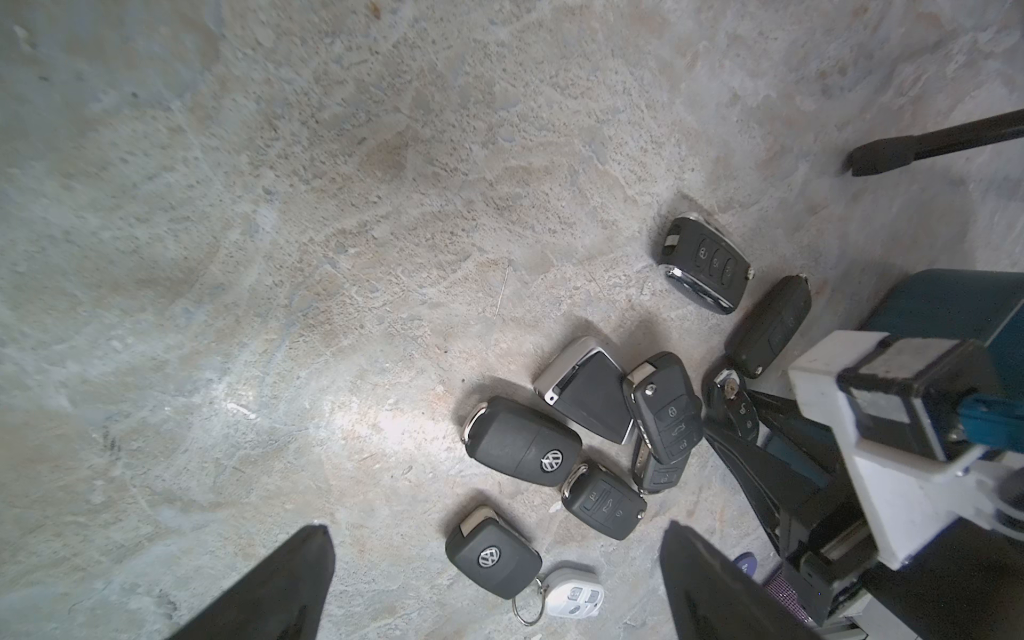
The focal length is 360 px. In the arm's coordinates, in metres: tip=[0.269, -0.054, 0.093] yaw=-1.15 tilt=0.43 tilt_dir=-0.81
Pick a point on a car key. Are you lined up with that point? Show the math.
Car key: pixel (513, 438)
Where the gripper would land: (428, 395)
Gap right in the image ≈ 0.037 m
Gap up in the image ≈ -0.022 m
Image right, in the arm's axes = (cos(yaw), sin(yaw)) = (cos(-1.15), sin(-1.15)) = (0.408, -0.913)
Image up, in the arm's axes = (-sin(yaw), cos(yaw)) = (0.913, 0.408)
Move = gap right * image right + gap up * image up = 0.037 * (0.408, -0.913) + (-0.022) * (0.913, 0.408) = (-0.005, -0.043) m
Goal = tip + move = (0.269, -0.054) + (-0.005, -0.043) = (0.264, -0.097) m
Length of the move = sqrt((-0.005)^2 + (-0.043)^2) = 0.043 m
Lined up (within 0.02 m)? 0.043 >= 0.02, so no
